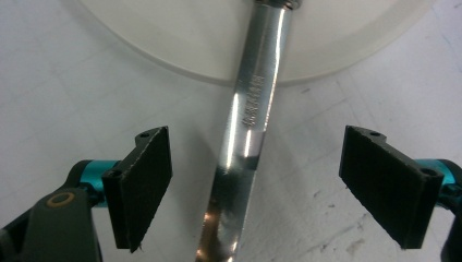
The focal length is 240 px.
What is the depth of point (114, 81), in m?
0.114
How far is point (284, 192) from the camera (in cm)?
11.9
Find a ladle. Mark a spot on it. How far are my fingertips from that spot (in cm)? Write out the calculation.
Where the fingertips would meet: at (249, 144), depth ~ 11.2 cm
Ladle: at (247, 126), depth ~ 10.1 cm
Forward = object depth - fingertip depth = 10.1 - 11.2 = -1.1 cm
Right of the fingertips ~ -0.2 cm
Down from the fingertips ~ -0.9 cm
Straight-line distance = sqrt(forward**2 + right**2 + down**2) = sqrt((-1.1)**2 + (-0.2)**2 + (-0.9)**2) = 1.4 cm
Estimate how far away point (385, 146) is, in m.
0.071
